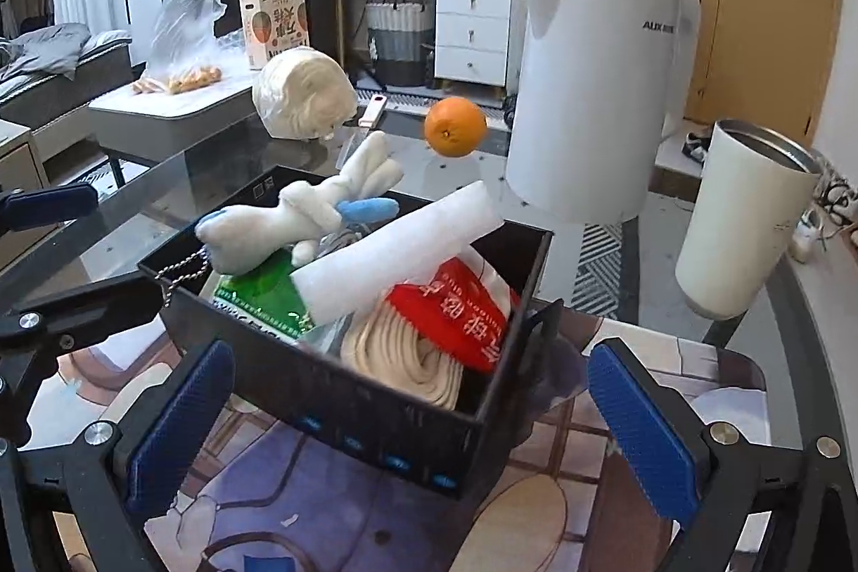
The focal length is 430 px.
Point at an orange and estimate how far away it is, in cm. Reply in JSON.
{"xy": [455, 126], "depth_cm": 42.1}
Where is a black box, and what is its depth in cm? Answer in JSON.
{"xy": [397, 431], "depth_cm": 14.7}
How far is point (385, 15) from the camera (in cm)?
195.1
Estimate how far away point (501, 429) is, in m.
0.196
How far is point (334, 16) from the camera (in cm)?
219.4
